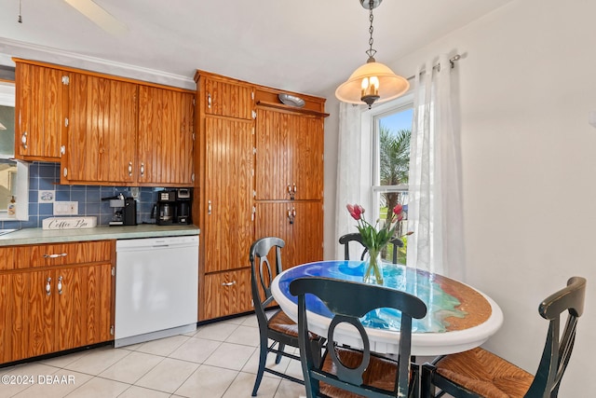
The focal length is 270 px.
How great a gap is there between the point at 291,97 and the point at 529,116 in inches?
86.1

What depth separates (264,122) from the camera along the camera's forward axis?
3016 millimetres

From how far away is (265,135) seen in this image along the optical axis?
302cm

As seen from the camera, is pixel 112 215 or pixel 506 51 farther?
pixel 112 215

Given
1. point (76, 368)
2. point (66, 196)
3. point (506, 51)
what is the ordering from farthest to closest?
point (66, 196)
point (76, 368)
point (506, 51)

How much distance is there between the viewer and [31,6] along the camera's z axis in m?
1.75

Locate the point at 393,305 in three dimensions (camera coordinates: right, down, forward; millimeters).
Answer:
(326, 363, 924)

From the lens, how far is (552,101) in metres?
1.50

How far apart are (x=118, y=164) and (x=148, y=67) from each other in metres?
0.98

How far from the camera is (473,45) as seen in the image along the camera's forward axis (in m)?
1.88

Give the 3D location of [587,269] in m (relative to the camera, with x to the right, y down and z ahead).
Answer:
(1.47, 0.36, 1.37)

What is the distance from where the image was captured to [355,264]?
6.71 feet

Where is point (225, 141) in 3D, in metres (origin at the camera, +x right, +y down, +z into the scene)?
(-0.74, -0.59, 2.76)

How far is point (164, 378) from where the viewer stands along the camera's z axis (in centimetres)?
193

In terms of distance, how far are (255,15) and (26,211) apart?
2.65m

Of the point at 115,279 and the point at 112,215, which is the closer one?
the point at 115,279

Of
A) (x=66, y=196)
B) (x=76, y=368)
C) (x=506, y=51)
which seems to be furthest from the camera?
(x=66, y=196)

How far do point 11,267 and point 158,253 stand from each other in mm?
956

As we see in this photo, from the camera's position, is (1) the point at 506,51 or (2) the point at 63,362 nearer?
(1) the point at 506,51

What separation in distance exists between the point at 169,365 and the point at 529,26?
3.33 meters

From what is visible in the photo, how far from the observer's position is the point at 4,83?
2365 millimetres

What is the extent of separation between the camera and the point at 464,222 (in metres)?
1.93

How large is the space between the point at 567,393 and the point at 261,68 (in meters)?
3.11
